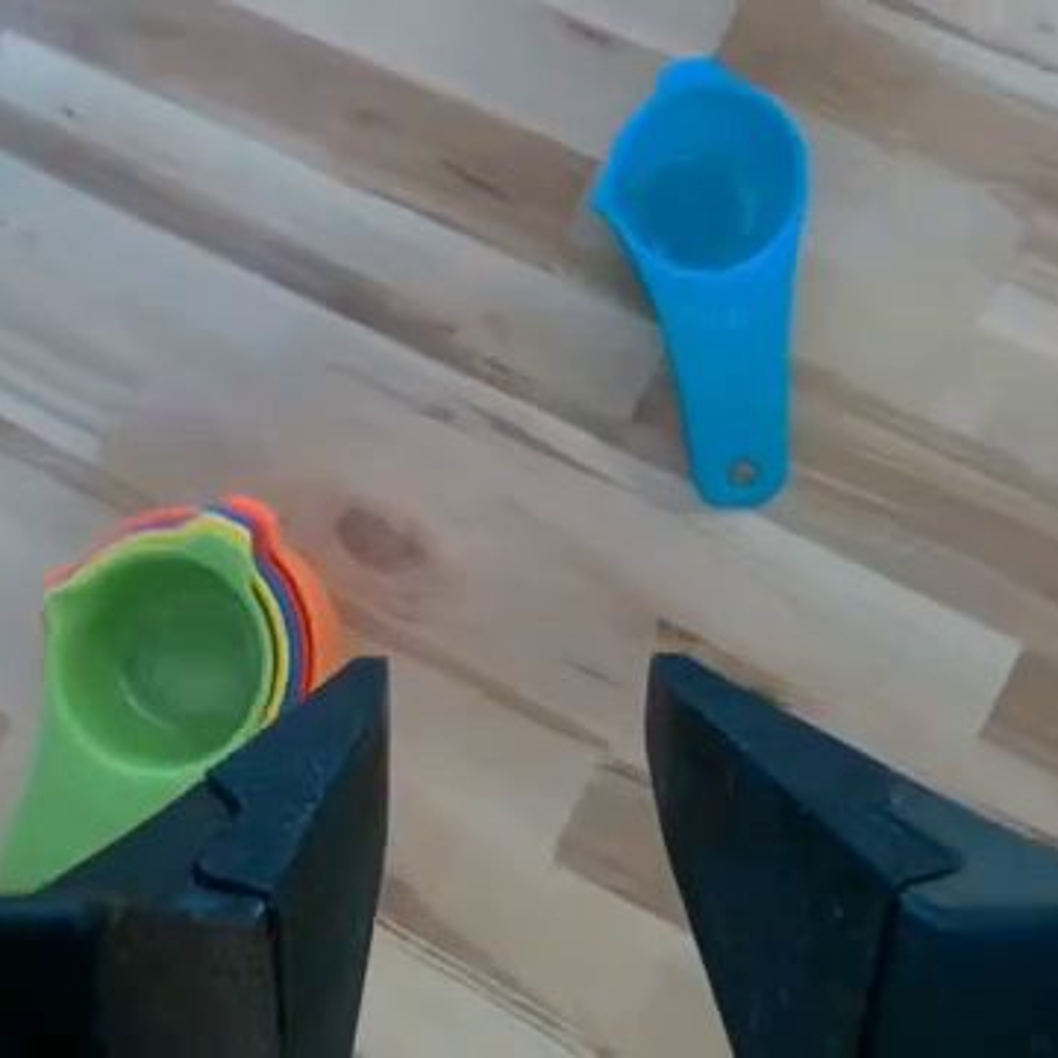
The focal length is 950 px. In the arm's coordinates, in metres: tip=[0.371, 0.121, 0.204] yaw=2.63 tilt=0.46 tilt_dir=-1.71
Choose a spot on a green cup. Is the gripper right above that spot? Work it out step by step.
Green cup: at (163, 662)
Where the gripper would land: (585, 629)
Offset right in the picture ~ -0.122 m
Offset up in the picture ~ -0.010 m
Picture right, in the arm's axes = (cos(yaw), sin(yaw)) = (cos(2.63), sin(2.63)) = (-0.872, 0.490)
Picture up, in the arm's axes = (-sin(yaw), cos(yaw)) = (-0.490, -0.872)
Move = offset right * picture right + offset up * picture up = -0.122 * (-0.872, 0.490) + (-0.010) * (-0.490, -0.872) = (0.111, -0.051) m
New position = tip + move = (0.371, 0.121) + (0.111, -0.051) = (0.482, 0.070) m
Length of the move = sqrt(0.111**2 + (-0.051)**2) = 0.122 m
Lined up (within 0.02 m)? 0.122 >= 0.02, so no
